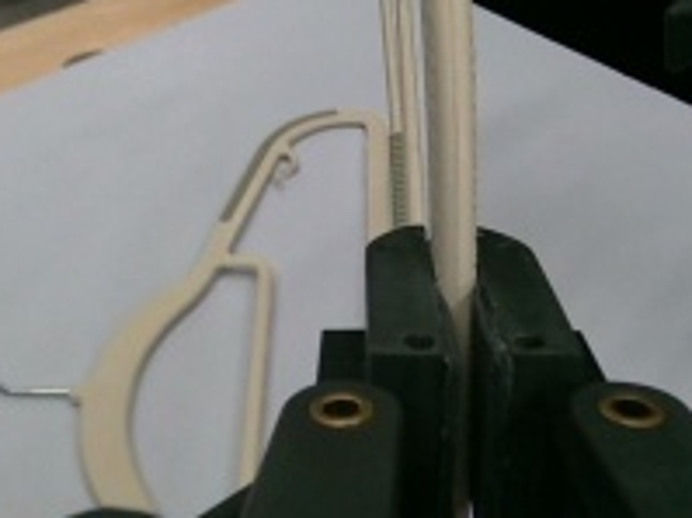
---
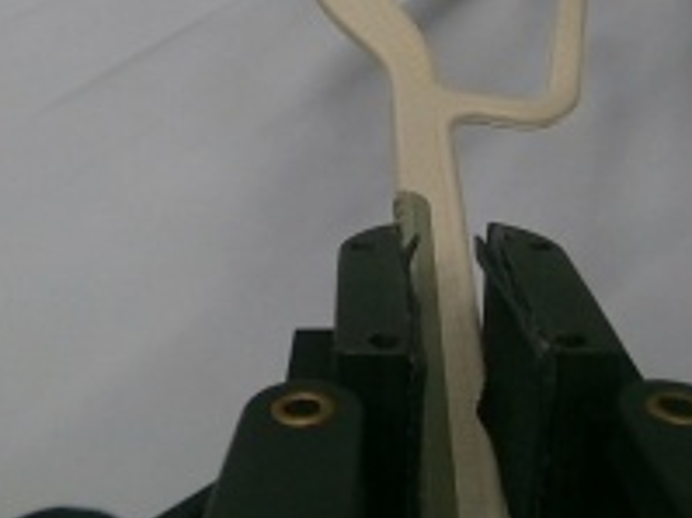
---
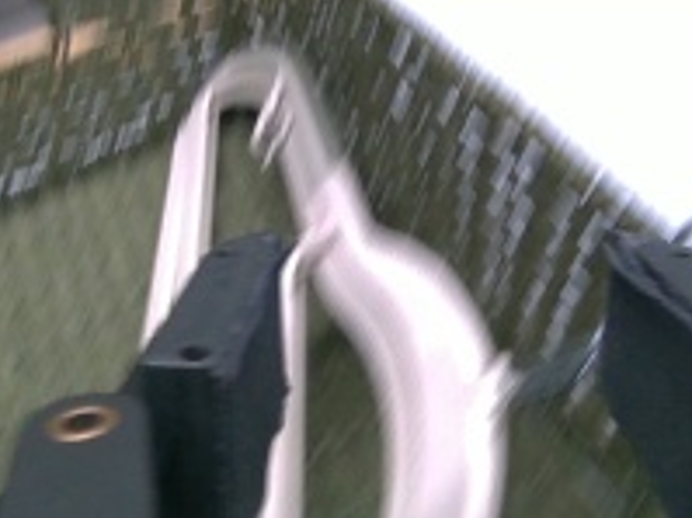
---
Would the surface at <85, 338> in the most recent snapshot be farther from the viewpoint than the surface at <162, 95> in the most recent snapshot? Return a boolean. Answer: False
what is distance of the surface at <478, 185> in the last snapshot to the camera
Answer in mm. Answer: Its depth is about 233 mm.
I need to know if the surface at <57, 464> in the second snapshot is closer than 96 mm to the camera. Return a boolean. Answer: False
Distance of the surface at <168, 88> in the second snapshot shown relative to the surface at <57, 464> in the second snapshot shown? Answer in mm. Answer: It comes to 124 mm.
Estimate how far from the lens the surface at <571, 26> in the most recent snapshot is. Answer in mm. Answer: About 417 mm from the camera.
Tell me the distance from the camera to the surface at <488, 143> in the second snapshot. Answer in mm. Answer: Its depth is about 218 mm.
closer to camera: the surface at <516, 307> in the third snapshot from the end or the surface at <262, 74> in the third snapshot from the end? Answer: The surface at <516, 307> in the third snapshot from the end is nearer.
